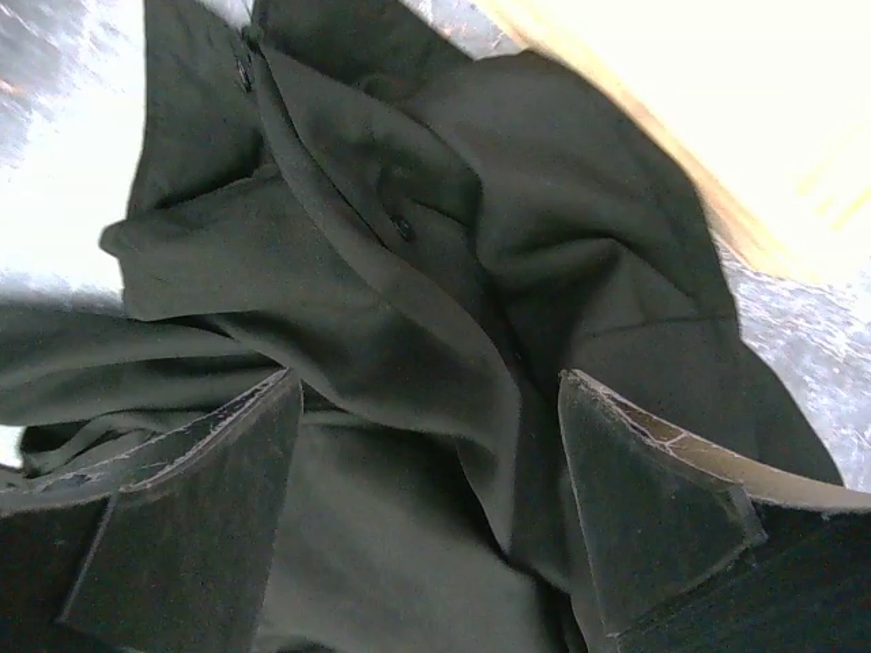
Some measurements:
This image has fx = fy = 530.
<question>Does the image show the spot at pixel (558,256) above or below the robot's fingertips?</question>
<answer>above</answer>
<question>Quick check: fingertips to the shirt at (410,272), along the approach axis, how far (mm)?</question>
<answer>49 millimeters</answer>
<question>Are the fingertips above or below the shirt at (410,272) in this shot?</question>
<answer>below</answer>
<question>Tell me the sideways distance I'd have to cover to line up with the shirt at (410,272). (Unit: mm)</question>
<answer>7 millimeters left</answer>
